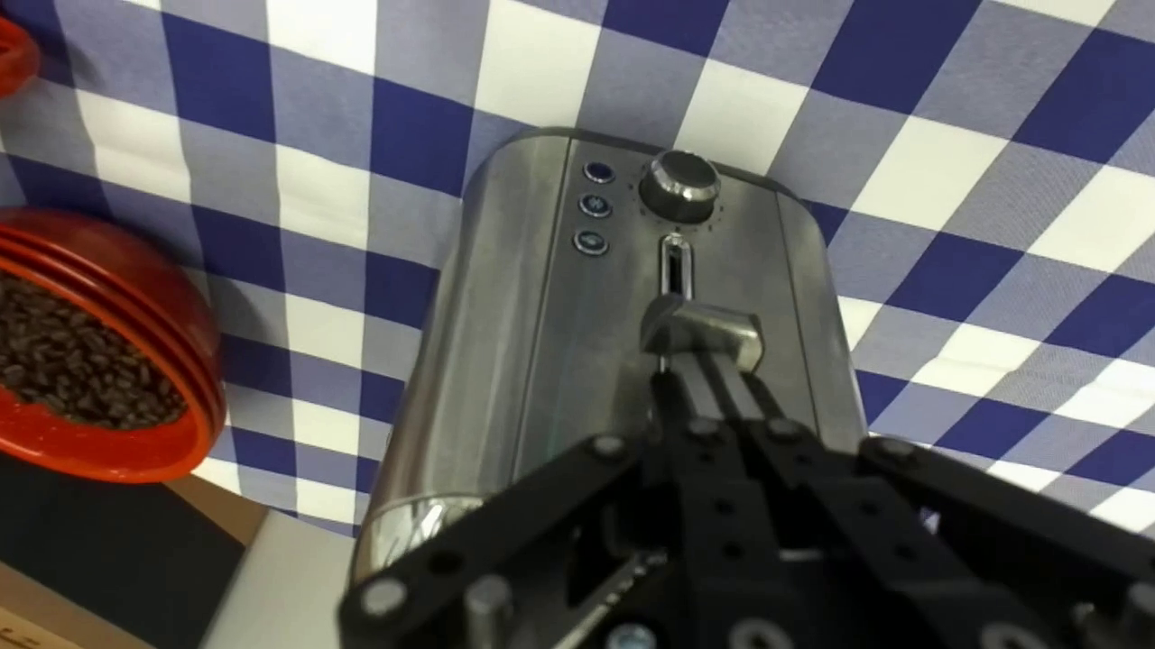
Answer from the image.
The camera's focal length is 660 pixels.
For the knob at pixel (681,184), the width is 2.7 cm.
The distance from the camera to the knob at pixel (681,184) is 22.6 cm.
